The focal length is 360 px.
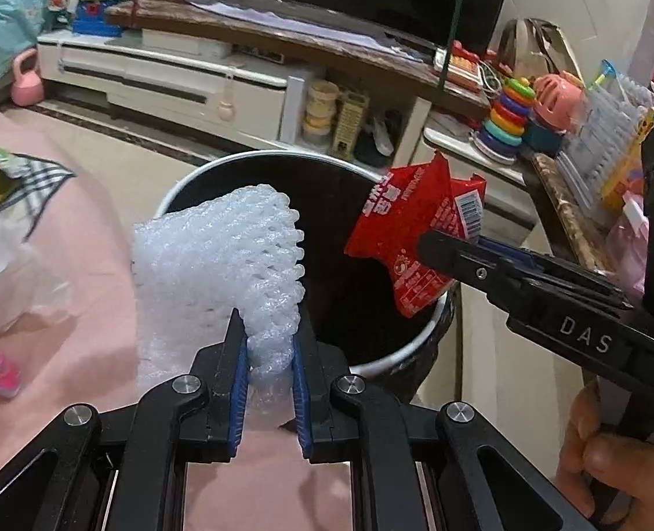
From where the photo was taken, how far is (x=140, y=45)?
0.909 m

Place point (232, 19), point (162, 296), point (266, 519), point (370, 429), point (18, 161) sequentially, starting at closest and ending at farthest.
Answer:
point (370, 429) → point (162, 296) → point (266, 519) → point (18, 161) → point (232, 19)

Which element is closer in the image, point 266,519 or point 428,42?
point 266,519

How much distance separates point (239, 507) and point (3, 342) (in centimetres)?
16.5

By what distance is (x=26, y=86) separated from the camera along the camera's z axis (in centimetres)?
97.4

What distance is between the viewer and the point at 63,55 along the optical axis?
0.934m

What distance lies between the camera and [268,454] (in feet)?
0.535

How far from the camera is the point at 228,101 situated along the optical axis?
957 mm

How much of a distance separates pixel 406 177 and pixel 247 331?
4.29 inches

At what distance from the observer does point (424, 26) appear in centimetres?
84.7

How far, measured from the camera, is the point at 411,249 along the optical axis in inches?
7.25

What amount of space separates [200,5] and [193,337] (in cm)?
122.6

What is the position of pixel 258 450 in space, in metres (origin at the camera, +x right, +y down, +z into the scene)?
(-0.031, 0.095, 0.163)

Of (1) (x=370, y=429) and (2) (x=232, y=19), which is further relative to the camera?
(2) (x=232, y=19)

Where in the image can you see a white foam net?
(220, 252)

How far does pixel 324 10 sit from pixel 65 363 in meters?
1.110

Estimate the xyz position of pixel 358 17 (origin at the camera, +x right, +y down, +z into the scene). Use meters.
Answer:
(0.125, -0.726, 0.881)

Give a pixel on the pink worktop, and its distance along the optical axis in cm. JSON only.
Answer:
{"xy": [92, 217], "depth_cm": 22.8}

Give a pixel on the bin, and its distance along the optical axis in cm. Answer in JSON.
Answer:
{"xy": [422, 345], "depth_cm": 19.7}

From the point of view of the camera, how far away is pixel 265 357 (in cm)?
11.1
